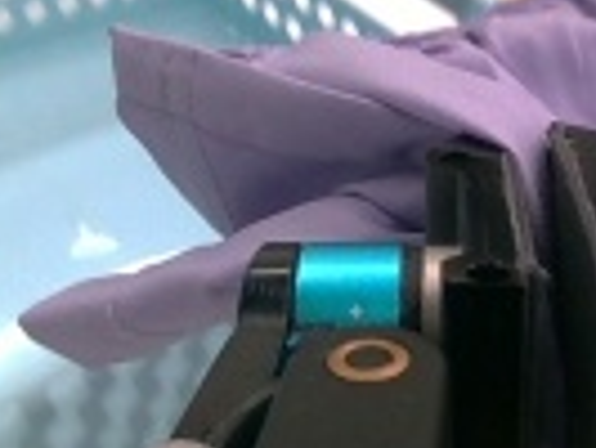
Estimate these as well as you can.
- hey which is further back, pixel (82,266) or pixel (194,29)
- pixel (194,29)
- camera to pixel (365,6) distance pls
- 40.9 cm
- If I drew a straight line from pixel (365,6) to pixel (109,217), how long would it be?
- 13.6 cm
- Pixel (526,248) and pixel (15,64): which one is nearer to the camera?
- pixel (526,248)
